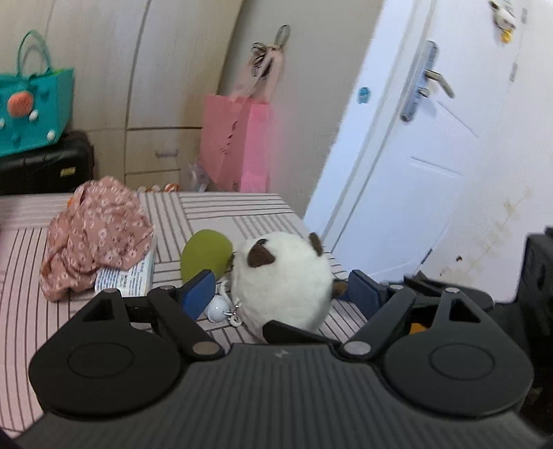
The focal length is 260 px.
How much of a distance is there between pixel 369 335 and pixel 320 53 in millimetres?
598

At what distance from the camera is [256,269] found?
0.523 feet

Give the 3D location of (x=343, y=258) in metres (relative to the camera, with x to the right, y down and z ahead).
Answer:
(0.196, 0.138, 0.776)

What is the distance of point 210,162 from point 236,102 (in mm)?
214

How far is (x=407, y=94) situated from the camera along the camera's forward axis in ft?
1.642

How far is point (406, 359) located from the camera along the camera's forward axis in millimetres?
52

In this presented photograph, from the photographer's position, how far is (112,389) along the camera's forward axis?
0.038 m

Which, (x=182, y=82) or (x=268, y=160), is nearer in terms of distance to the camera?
(x=268, y=160)

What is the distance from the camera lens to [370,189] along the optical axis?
636 mm

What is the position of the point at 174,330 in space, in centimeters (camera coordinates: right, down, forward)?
(-3.1, 3.5, 6.7)

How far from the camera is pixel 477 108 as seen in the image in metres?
0.682

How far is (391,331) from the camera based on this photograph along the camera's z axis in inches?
2.63

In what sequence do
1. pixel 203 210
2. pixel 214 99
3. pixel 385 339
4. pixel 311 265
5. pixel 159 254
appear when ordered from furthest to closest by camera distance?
1. pixel 214 99
2. pixel 203 210
3. pixel 159 254
4. pixel 311 265
5. pixel 385 339

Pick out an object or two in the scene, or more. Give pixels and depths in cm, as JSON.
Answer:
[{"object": "green plush", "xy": [207, 254], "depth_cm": 19.5}, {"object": "small white keychain", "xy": [218, 307], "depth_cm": 18.3}, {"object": "floral pink cloth", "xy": [93, 231], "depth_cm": 13.9}, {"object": "white door", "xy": [415, 155], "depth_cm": 64.6}, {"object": "striped pink bedsheet", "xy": [221, 214], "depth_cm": 30.2}]

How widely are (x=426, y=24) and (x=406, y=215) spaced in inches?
24.22

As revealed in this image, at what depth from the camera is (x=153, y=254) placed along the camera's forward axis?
0.669 feet

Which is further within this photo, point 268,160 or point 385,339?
point 268,160

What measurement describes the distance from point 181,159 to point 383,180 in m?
0.801
